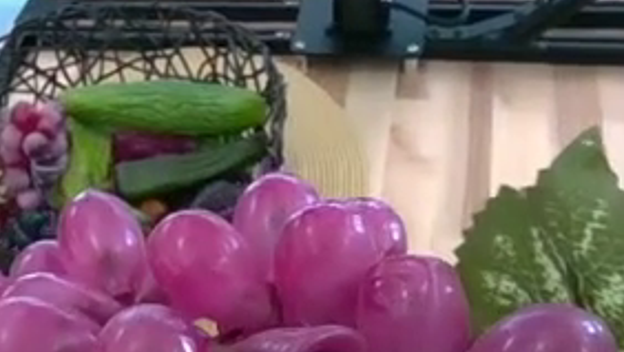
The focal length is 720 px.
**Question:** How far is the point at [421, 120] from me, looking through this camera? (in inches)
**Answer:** 27.0

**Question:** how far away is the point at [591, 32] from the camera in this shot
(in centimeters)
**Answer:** 74.6

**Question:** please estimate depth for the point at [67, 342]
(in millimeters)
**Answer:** 120

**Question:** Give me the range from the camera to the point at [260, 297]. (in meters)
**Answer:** 0.131

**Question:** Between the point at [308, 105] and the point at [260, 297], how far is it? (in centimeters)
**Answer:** 57.9

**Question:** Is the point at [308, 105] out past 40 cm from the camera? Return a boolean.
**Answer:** True

